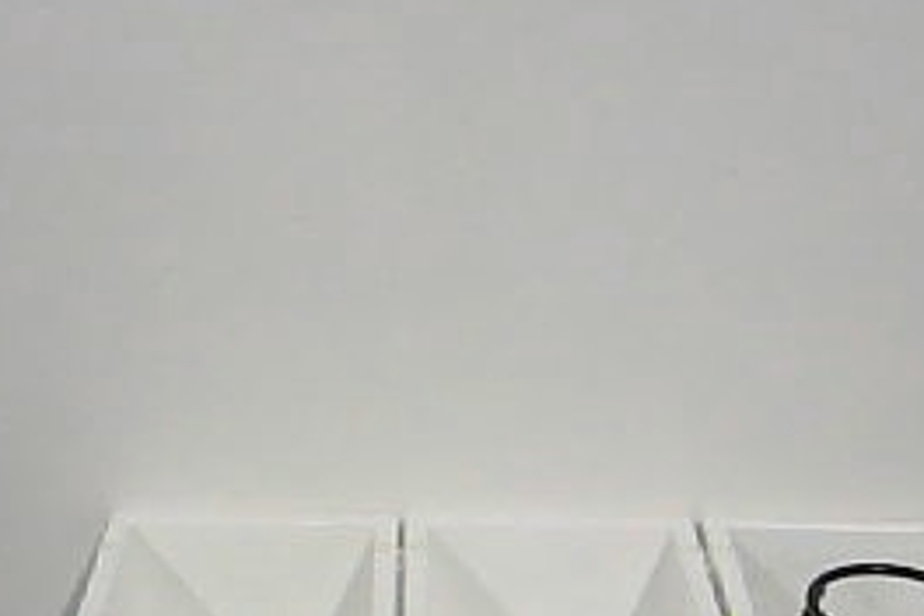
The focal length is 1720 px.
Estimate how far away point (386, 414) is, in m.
0.902
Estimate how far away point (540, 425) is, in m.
0.899
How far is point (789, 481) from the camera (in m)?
0.907
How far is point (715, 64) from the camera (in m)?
0.822
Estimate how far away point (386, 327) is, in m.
0.879
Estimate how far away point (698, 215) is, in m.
0.850
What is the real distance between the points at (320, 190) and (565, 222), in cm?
12.2
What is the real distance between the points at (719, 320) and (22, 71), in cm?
36.4
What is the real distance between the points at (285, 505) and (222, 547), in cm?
4.0
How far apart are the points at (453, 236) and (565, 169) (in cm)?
6.4
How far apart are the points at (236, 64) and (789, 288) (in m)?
0.296
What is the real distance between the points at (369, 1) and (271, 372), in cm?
19.4
